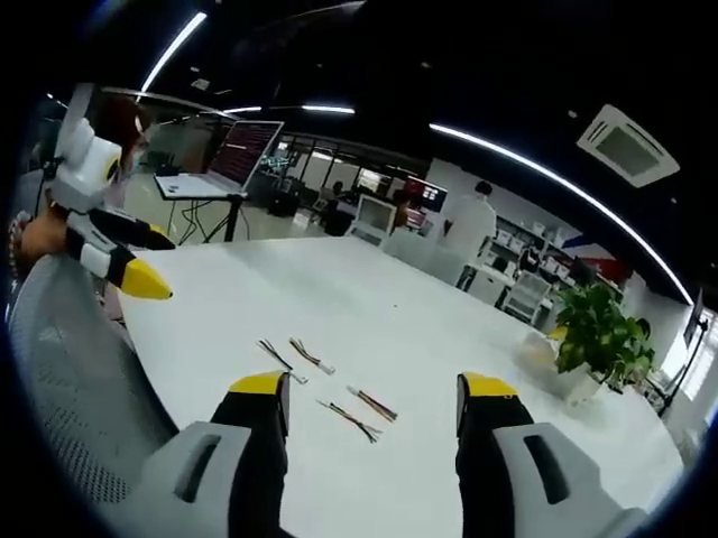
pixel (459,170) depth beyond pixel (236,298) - 4568 mm
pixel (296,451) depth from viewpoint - 192 mm
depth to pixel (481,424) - 63 mm
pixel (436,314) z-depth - 718 mm
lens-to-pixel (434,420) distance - 299 mm
